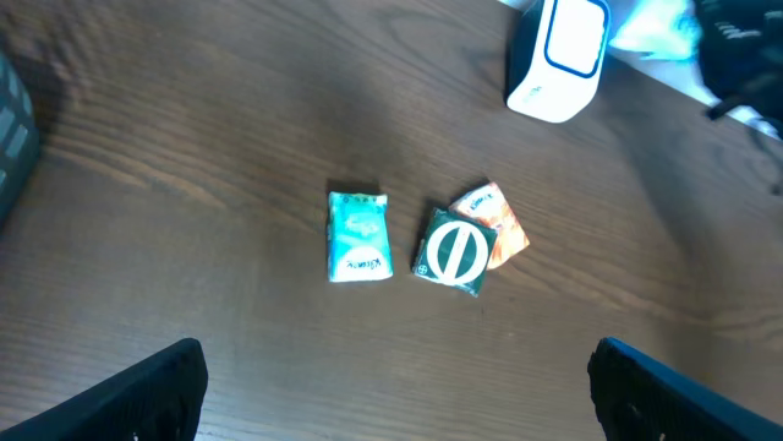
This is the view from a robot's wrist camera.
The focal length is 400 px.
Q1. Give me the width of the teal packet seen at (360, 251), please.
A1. 4.8 centimetres.

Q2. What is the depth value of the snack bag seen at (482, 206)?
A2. 38.9 centimetres.

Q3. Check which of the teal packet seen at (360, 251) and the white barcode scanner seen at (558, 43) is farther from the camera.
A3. The white barcode scanner.

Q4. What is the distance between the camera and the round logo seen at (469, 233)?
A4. 36.0 centimetres.

